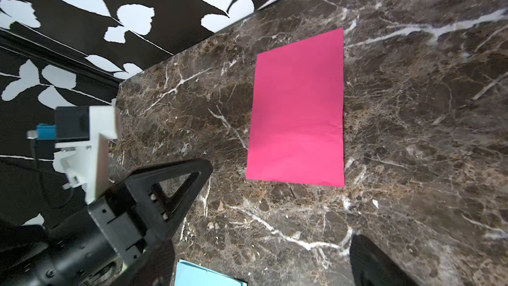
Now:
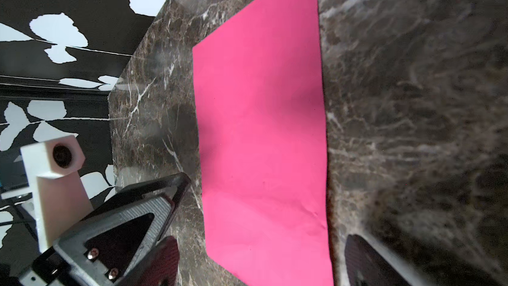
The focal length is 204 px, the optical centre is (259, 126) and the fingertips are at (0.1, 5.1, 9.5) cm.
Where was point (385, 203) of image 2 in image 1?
[369, 112]
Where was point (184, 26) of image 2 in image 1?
[253, 40]
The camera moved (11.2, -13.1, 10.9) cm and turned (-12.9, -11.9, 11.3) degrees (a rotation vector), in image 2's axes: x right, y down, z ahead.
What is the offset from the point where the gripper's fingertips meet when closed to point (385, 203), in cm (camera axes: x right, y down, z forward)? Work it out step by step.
Same point in image 1: (369, 112)
Lens distortion: small
With the camera's turn undone = (369, 112) rotated by (12.9, 11.9, -11.3) degrees = (429, 27)
Parallax in y = 27 − 203 = -176 px
Pixels from centre = 27 − 126 = -99 px
Depth = (focal length × move down − pixels from centre × move ahead) / parallax = (204 × (-13.1) − (-99) × 10.9) / (-176) = (-2672.4 − (-1079.1)) / (-176) = -1593.3 / (-176) = 9.1 cm
Right of the camera ≈ 5.6 cm
Down from the camera ≈ 3.2 cm
Offset = (right, down, depth) − fingertips = (5.6, 3.2, 9.1) − (0.1, 5.1, 9.5) = (5.5, -1.9, -0.4) cm
If I closed now, would that point be between the fingertips? no
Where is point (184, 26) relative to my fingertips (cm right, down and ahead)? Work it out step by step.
Same point in image 1: (253, 40)
Lens distortion: small
With the camera's turn undone = (253, 40) rotated by (12.9, 11.9, -11.3) degrees = (273, -23)
Parallax in x = 273 − 184 = 89 px
Pixels from centre = 273 − 259 = 14 px
Depth = (focal length × move right − pixels from centre × move ahead) / parallax = (204 × 11.2 − 14 × 10.9) / 89 = (2284.8 − 152.6) / 89 = 2132.2 / 89 = 24.0 cm
Right of the camera ≈ -8.8 cm
Down from the camera ≈ -11.0 cm
Offset = (right, down, depth) − fingertips = (-8.8, -11.0, 24.0) − (0.1, 5.1, 9.5) = (-8.9, -16.1, 14.5) cm
If I closed now, would that point be between the fingertips? no
